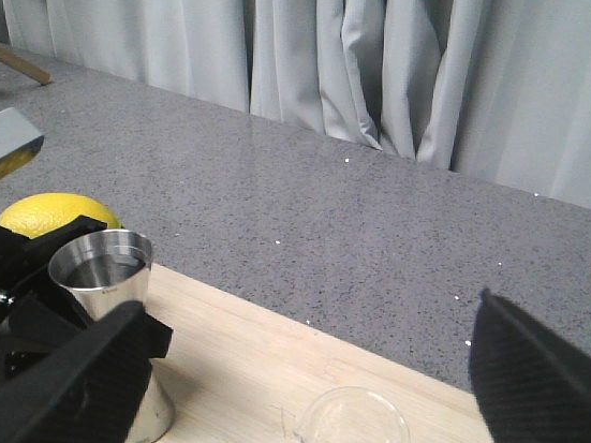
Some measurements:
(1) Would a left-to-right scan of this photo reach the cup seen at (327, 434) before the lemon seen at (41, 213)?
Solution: No
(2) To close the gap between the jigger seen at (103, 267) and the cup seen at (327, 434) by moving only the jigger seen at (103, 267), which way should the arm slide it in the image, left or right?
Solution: Right
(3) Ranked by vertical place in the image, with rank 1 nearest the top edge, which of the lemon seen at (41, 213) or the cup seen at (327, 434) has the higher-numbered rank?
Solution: The cup
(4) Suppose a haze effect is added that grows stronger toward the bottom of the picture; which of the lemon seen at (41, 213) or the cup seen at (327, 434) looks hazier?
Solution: The cup
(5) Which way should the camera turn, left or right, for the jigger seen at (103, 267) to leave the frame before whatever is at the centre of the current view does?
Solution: Right
